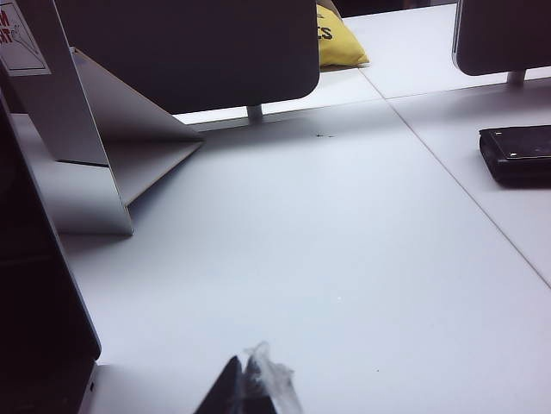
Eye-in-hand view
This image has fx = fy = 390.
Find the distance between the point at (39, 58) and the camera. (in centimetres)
~30.0 centimetres
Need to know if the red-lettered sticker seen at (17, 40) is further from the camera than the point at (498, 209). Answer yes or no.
no
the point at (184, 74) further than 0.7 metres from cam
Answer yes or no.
no
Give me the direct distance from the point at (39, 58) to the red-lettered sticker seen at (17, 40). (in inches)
~0.7 inches
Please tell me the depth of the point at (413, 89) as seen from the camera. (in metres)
~0.644 metres
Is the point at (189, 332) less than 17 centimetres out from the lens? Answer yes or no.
no
